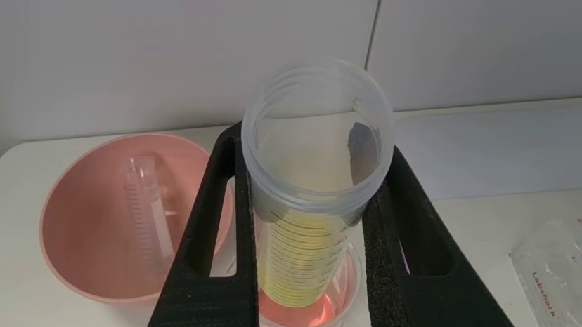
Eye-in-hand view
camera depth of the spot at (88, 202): 15.3 in
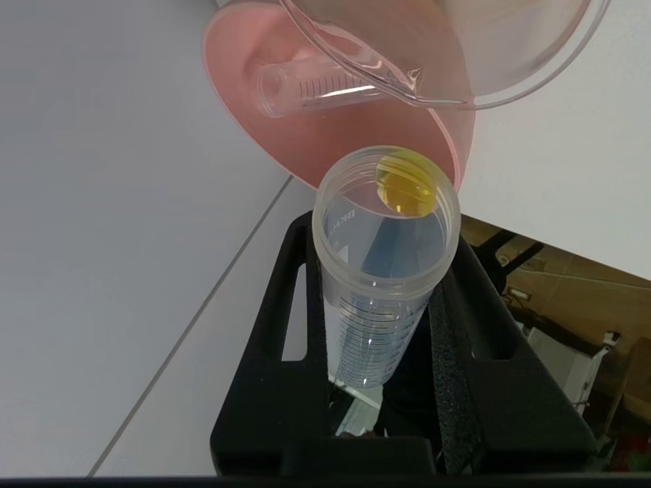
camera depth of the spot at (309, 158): 11.6 in
